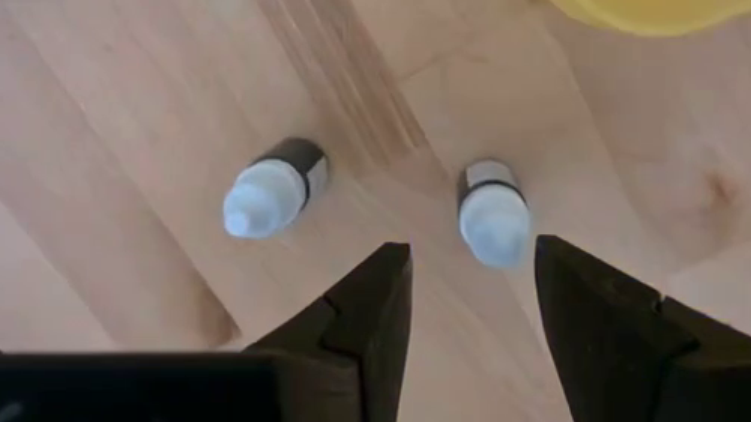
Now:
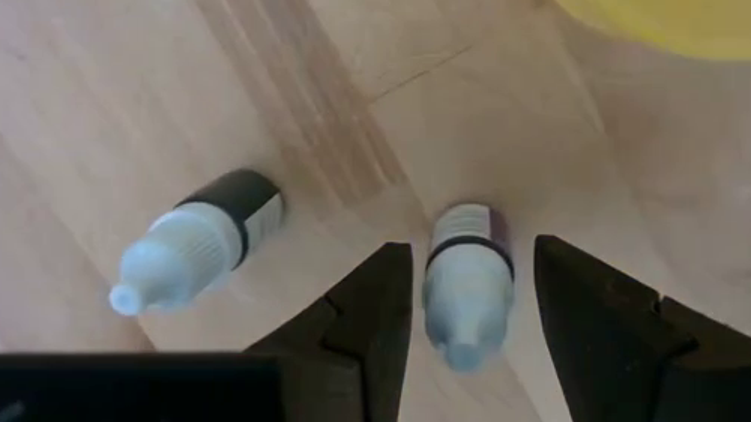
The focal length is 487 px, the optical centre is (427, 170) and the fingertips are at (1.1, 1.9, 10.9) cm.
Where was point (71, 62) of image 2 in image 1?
[149, 51]
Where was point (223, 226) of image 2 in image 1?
[293, 176]
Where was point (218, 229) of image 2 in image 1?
[291, 178]
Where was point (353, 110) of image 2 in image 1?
[385, 87]
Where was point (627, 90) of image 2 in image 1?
[600, 68]
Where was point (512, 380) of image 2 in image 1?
[512, 299]
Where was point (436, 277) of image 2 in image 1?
[468, 210]
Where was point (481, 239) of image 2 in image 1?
[500, 181]
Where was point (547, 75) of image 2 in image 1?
[539, 58]
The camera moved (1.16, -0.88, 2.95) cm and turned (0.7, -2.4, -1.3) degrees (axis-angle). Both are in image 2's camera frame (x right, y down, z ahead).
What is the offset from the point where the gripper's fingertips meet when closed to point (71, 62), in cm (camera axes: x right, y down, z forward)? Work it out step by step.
Same point in image 1: (149, 51)
Lens distortion: small
Corrected for the turn = (149, 51) rotated by (-0.7, 2.4, 1.3) degrees = (179, 54)
Disparity in x = 179 − 71 = 108 px
Pixels from centre = 179 − 427 = -248 px
Depth = (focal length × move right − pixels from centre × move ahead) ÷ disparity = (487 × 1.16 − (-248) × 2.95) ÷ 108 = (564.92 − (-731.6)) ÷ 108 = 1296.52 ÷ 108 = 12.0 cm
Right of the camera = (x − centre x) × depth ÷ focal length = (71 − 427) × 12.0 ÷ 487 = -8.8 cm
Down from the camera = (y − centre y) × depth ÷ focal length = (62 − 170) × 12.0 ÷ 487 = -2.7 cm
Offset = (right, down, depth) − fingertips = (-8.8, -2.7, 12.0) − (1.1, 1.9, 10.9) = (-9.9, -4.6, 1.1) cm
Would the fingertips close on that exact spot? no
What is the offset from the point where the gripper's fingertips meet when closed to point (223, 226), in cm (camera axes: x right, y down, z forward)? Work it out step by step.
Same point in image 1: (293, 176)
Lens distortion: small
Corrected for the turn = (293, 176) rotated by (-0.7, 2.4, 1.3) degrees = (315, 179)
Disparity in x = 315 − 223 = 92 px
Pixels from centre = 315 − 427 = -112 px
Depth = (focal length × move right − pixels from centre × move ahead) ÷ disparity = (487 × 1.16 − (-112) × 2.95) ÷ 92 = (564.92 − (-330.4)) ÷ 92 = 895.32 ÷ 92 = 9.7 cm
Right of the camera = (x − centre x) × depth ÷ focal length = (223 − 427) × 9.7 ÷ 487 = -4.1 cm
Down from the camera = (y − centre y) × depth ÷ focal length = (226 − 170) × 9.7 ÷ 487 = 1.1 cm
Offset = (right, down, depth) − fingertips = (-4.1, 1.1, 9.7) − (1.1, 1.9, 10.9) = (-5.2, -0.8, -1.2) cm
Would the fingertips close on that exact spot? no
